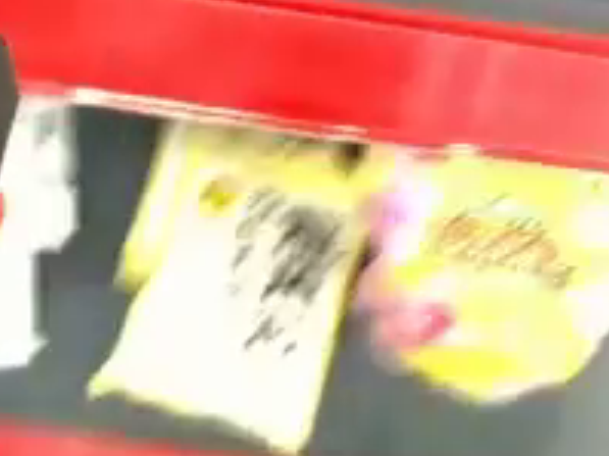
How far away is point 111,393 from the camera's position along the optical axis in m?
0.631

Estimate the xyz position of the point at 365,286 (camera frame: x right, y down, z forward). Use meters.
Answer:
(0.039, 0.036, 0.638)

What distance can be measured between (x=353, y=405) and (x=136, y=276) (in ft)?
0.527

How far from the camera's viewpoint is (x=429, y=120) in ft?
0.891

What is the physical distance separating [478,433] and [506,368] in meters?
0.046

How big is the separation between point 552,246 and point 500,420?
0.157 metres

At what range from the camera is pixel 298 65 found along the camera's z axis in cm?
26.2

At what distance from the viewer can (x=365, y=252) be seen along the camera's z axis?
0.682m

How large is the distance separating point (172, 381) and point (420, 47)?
1.321 ft

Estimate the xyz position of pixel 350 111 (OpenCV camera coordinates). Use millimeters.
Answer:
(13, -31, 270)

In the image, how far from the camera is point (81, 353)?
642 millimetres

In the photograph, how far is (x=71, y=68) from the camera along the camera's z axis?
265 mm

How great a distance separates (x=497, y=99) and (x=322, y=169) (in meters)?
0.433

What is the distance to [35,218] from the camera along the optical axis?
25.42 inches

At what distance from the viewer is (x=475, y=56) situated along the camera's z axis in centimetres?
25.9

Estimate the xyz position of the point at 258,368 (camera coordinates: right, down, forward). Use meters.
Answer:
(-0.027, 0.085, 0.629)

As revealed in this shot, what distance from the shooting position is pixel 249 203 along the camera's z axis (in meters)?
0.676
